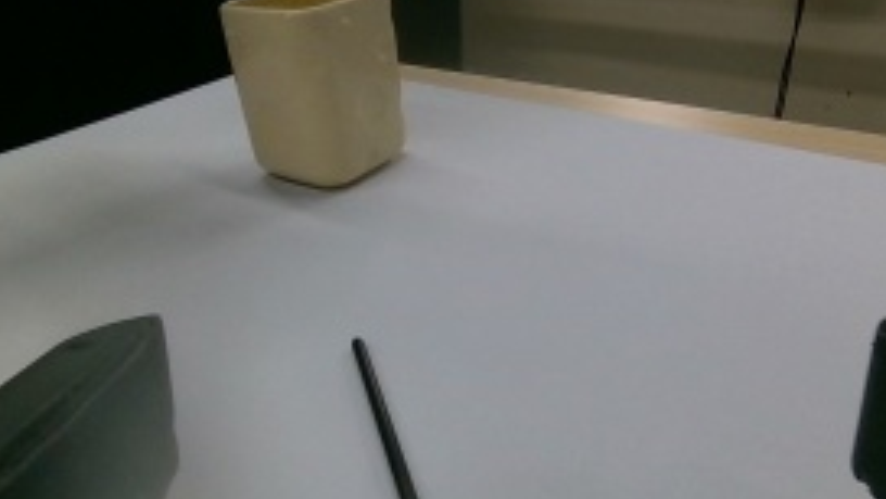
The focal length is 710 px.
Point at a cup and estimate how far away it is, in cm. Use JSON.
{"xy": [314, 79], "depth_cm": 40.2}
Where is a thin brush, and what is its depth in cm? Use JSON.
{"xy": [399, 454], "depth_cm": 24.4}
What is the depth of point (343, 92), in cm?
41.4
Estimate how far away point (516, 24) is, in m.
1.70
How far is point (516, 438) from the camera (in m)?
0.25
